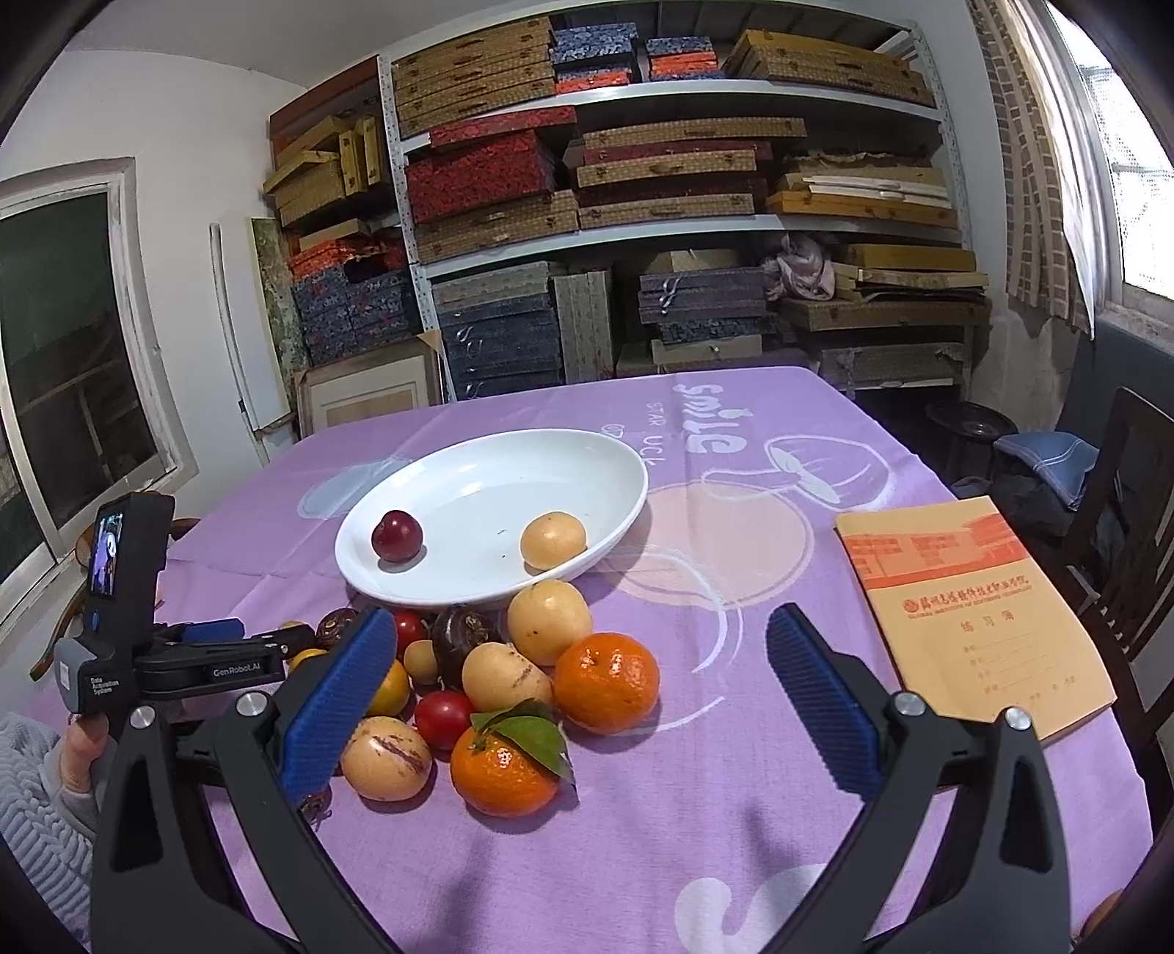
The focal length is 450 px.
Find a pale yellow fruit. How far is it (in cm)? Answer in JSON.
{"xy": [499, 677], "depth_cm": 18.4}
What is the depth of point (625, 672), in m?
0.180
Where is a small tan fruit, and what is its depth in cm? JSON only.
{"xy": [556, 538], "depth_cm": 29.0}
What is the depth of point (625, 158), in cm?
108.5
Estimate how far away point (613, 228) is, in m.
1.189
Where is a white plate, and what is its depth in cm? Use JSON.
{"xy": [475, 494], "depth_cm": 42.1}
